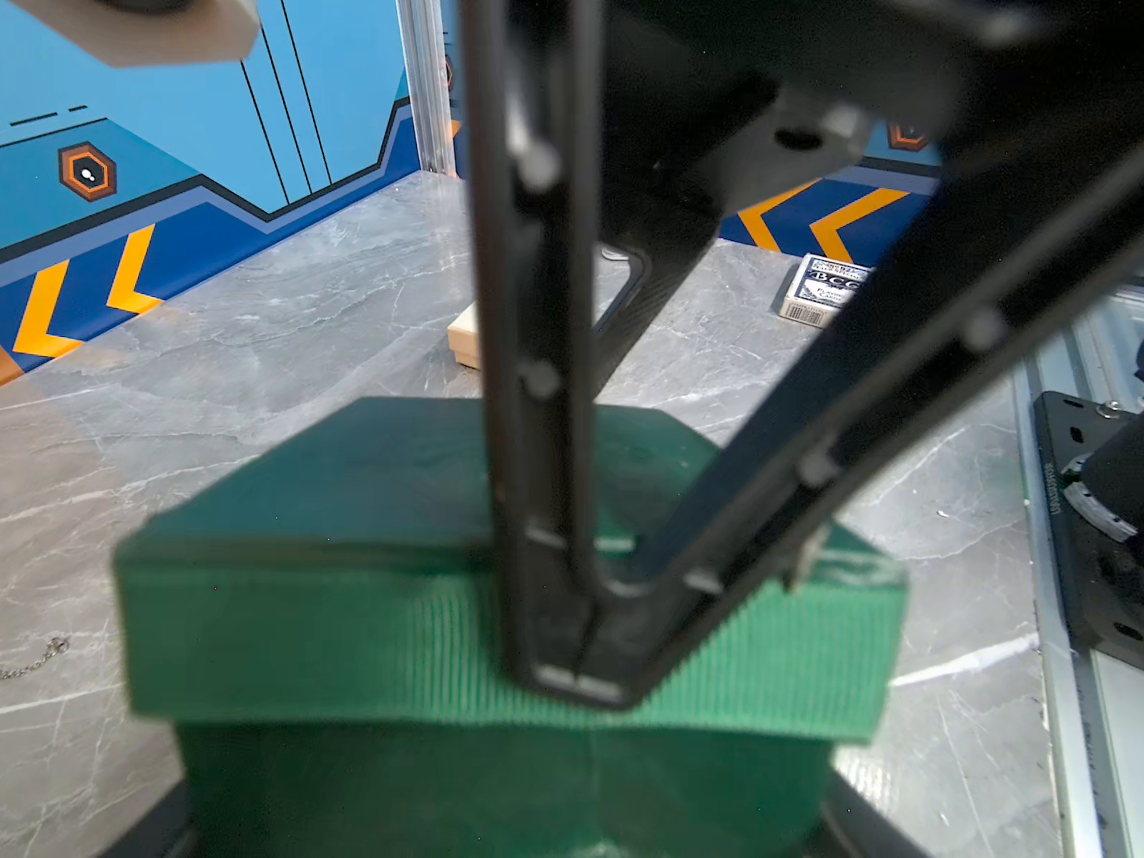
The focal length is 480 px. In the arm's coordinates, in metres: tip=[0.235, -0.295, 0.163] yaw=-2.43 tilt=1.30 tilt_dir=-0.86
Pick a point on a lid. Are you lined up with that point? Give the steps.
Lid: pixel (362, 638)
Going straight down, the gripper lands at: (513, 692)
Error right in the picture ~ -0.016 m
Error up in the picture ~ -0.013 m, after correcting for the viewing angle (in raw pixels, the point is above the landing spot)
Picture right, in the arm's axes = (cos(yaw), sin(yaw)) = (cos(-2.43), sin(-2.43)) = (-0.757, -0.653)
Picture up, in the arm's axes = (-sin(yaw), cos(yaw)) = (0.653, -0.757)
Move = error right * picture right + error up * picture up = -0.016 * (-0.757, -0.653) + (-0.013) * (0.653, -0.757) = (0.004, 0.020) m
Target = tip + move = (0.235, -0.295) + (0.004, 0.020) = (0.239, -0.275) m
Length of the move = sqrt(0.004**2 + 0.020**2) = 0.02040 m
Lined up (within 0.02 m)? 0.02040 >= 0.02, so no
